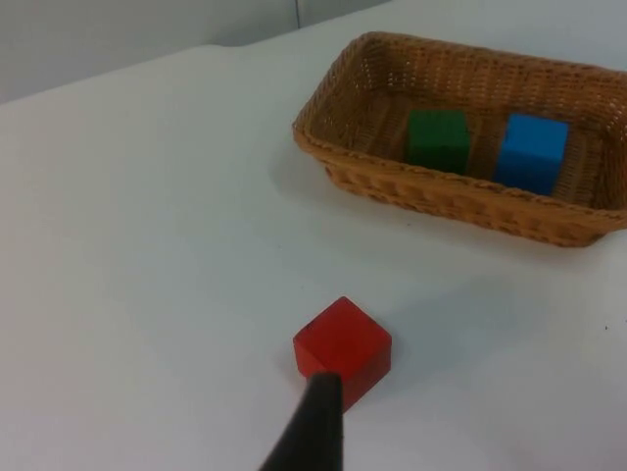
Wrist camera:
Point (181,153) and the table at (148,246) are 0.126 m apart.
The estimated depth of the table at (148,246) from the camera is 0.535 m.
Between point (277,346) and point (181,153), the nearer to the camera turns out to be point (277,346).
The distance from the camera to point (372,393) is 0.430 m.
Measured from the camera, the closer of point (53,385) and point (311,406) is point (311,406).
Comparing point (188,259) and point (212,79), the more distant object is point (212,79).
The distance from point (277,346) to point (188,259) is 0.122 m.
